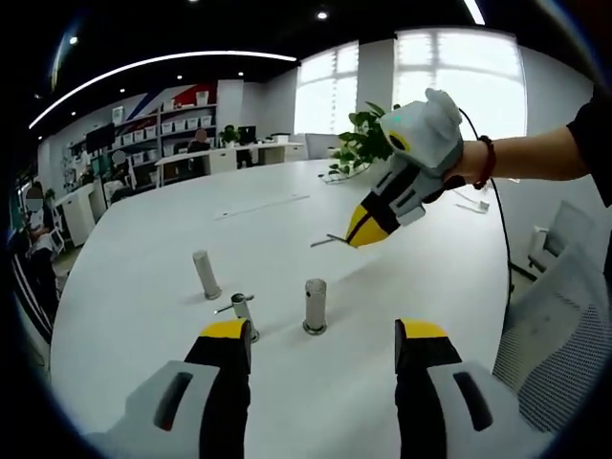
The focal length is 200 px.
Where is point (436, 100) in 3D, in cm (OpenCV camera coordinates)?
(10.0, -11.2, 12.2)

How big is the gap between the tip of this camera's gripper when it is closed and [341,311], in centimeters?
12.3

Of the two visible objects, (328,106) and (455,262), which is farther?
(328,106)

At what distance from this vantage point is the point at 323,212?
500 millimetres

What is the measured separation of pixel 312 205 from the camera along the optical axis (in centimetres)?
54.4

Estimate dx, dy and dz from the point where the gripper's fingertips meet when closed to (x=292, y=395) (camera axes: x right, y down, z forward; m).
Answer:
(-0.027, 0.085, 0.020)

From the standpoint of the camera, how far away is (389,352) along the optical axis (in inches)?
6.98

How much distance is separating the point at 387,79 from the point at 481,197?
234.0 centimetres

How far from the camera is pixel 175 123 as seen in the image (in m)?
3.406

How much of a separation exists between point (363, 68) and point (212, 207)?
3267 millimetres

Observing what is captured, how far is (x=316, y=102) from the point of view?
3499 millimetres

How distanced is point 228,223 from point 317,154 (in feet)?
4.758

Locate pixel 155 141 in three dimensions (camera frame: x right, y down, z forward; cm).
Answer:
(-387.1, -218.6, 325.4)

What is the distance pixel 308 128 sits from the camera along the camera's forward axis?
3900 mm

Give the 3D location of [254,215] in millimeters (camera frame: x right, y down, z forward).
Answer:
(-152, -42, 467)

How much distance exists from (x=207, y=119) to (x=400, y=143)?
547.7 cm

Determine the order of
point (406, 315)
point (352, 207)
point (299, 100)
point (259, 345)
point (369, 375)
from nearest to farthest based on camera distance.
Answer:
point (369, 375)
point (259, 345)
point (406, 315)
point (352, 207)
point (299, 100)

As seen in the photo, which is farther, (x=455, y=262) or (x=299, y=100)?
(x=299, y=100)

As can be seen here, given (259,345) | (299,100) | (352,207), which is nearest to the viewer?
(259,345)

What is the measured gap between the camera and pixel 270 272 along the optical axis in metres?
0.291

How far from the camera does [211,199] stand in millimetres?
571

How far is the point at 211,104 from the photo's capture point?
380.8cm

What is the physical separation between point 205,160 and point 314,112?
7.758ft

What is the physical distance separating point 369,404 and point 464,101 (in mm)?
2772

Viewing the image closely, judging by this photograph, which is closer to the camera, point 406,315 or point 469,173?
point 469,173

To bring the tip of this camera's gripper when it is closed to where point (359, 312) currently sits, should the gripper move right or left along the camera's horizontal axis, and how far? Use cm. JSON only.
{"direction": "right", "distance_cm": 4.6}

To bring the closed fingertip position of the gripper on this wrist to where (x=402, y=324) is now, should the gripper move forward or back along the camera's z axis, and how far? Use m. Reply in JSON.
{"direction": "back", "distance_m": 0.022}
